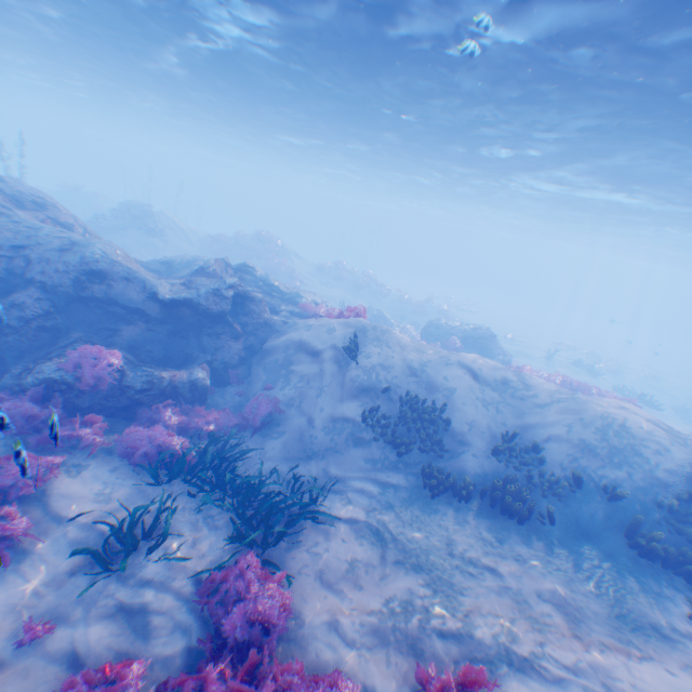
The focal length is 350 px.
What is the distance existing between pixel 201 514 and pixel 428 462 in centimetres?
596

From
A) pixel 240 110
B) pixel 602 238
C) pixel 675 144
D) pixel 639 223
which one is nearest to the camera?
pixel 675 144

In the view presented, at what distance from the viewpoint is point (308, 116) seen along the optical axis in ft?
75.0

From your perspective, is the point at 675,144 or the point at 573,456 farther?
the point at 675,144

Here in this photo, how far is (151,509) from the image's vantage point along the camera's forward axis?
735cm

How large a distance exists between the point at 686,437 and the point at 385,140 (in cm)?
2322

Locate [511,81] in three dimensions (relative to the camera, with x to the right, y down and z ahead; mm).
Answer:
(6056, -9646, 12625)

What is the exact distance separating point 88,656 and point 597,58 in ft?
58.7

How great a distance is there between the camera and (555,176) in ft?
75.7

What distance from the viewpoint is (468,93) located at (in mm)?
14344

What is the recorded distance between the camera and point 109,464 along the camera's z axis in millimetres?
7859

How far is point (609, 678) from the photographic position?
510 centimetres

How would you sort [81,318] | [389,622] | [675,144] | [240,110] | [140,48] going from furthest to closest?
[240,110]
[140,48]
[675,144]
[81,318]
[389,622]

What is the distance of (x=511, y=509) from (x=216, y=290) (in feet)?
34.7

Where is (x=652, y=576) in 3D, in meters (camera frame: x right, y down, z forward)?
(6.40, 4.82, 7.23)

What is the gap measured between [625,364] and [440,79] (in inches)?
1369

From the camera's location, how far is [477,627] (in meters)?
5.75

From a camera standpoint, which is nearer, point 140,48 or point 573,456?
point 573,456

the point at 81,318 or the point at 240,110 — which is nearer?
the point at 81,318

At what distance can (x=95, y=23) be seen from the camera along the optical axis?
16328 millimetres

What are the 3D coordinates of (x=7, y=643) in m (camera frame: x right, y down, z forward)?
(-4.75, 4.18, 4.85)

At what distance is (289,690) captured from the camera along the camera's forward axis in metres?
4.51

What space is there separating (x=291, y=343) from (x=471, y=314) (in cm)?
3602
